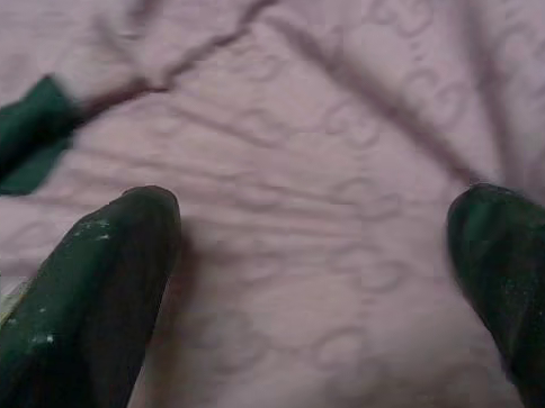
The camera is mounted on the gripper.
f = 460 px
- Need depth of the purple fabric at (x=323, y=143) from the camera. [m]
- 0.11 metres
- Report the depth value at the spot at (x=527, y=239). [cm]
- 7 centimetres
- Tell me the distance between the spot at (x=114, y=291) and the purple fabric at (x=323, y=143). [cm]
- 6 centimetres
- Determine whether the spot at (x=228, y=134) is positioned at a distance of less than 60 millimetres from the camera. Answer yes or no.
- no
